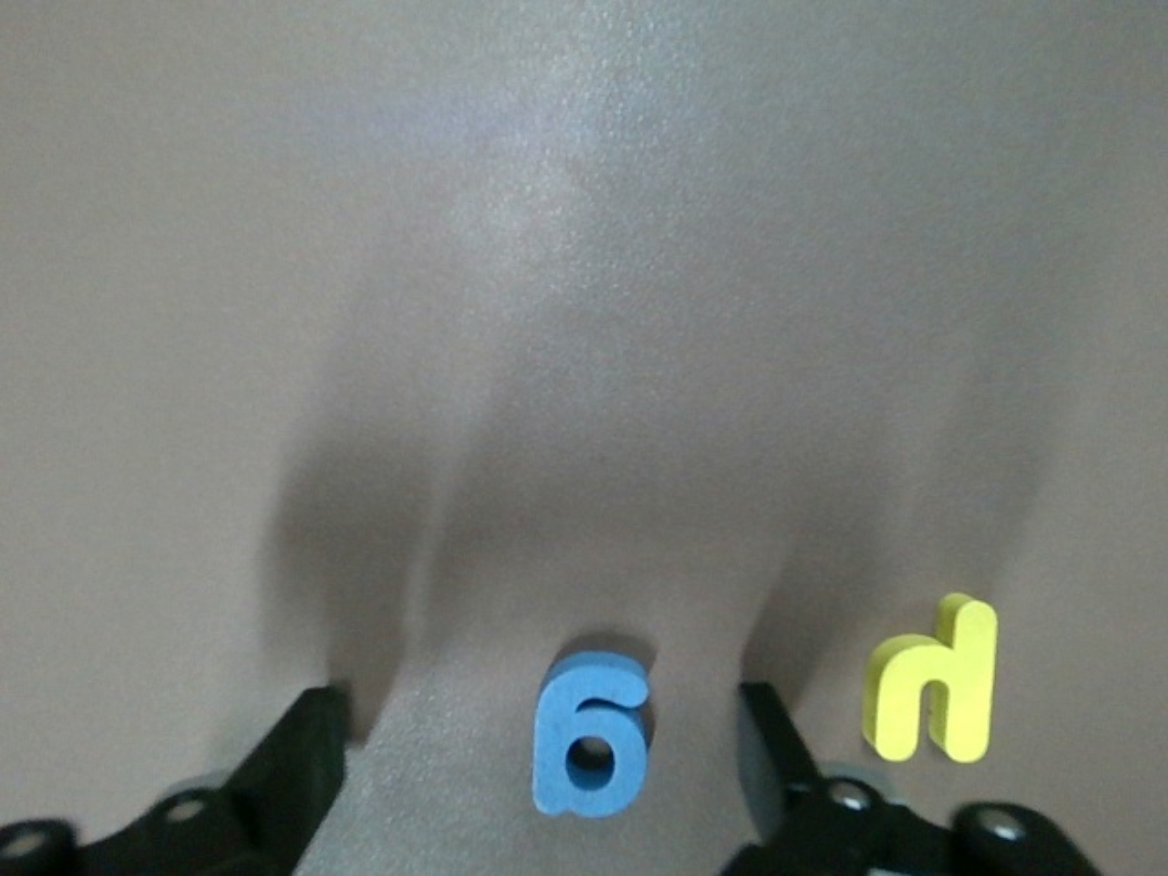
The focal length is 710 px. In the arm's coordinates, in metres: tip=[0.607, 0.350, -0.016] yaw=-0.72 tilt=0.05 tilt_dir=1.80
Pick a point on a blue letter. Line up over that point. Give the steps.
Blue letter: at (592, 732)
Where the gripper would land: (541, 698)
Offset right in the image ≈ 0.013 m
Offset up in the image ≈ 0.002 m
Image right, in the arm's axes = (cos(yaw), sin(yaw)) = (cos(-0.72), sin(-0.72)) = (0.752, -0.659)
Image up, in the arm's axes = (-sin(yaw), cos(yaw)) = (0.659, 0.752)
Move = offset right × image right + offset up × image up = 0.013 × (0.752, -0.659) + 0.002 × (0.659, 0.752) = (0.011, -0.007) m
Goal = tip + move = (0.607, 0.350) + (0.011, -0.007) = (0.618, 0.343) m
Length of the move = √(0.011² + (-0.007)²) = 0.013 m
Lined up to begin with (within 0.02 m)? 0.013 < 0.02, so yes
